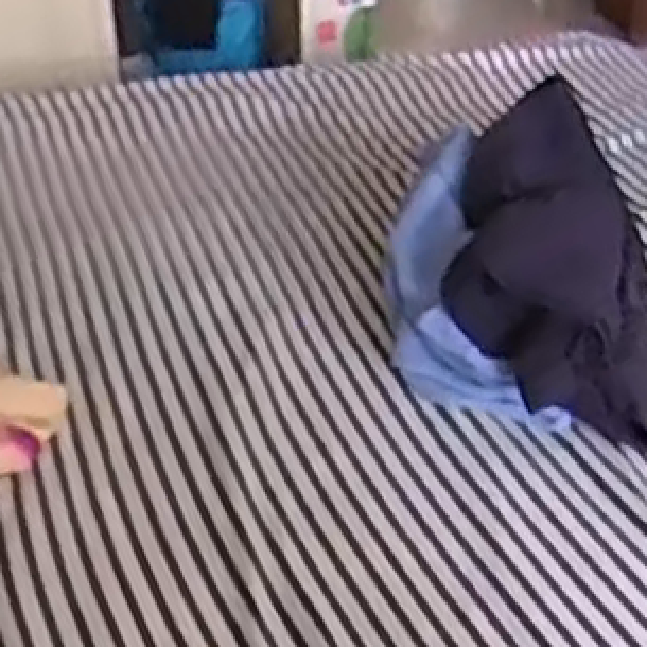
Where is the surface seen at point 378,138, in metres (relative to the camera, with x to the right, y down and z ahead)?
(0.069, -0.220, 1.543)

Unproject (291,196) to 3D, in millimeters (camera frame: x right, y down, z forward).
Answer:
(-35, -142, 1452)

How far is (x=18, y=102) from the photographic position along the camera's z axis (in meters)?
1.789

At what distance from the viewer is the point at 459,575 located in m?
0.900

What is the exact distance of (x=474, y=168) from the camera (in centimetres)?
113.7

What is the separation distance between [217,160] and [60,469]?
63.6cm

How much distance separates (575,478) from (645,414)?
0.089m

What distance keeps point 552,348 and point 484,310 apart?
6.6cm

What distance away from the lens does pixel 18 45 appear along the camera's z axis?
206.8 centimetres

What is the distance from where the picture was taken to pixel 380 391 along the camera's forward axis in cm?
109.5

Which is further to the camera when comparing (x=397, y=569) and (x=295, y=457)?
(x=295, y=457)

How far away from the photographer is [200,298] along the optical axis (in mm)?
1240

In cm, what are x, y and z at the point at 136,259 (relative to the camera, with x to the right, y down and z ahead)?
(-19.2, -6.3, 131.5)

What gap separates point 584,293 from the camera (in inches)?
40.57

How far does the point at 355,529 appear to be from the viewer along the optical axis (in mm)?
949

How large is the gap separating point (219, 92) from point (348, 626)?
3.374ft

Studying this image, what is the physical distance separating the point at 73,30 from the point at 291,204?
814mm

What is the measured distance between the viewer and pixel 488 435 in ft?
3.399

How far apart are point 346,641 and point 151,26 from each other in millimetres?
1570

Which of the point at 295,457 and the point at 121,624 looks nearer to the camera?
the point at 121,624
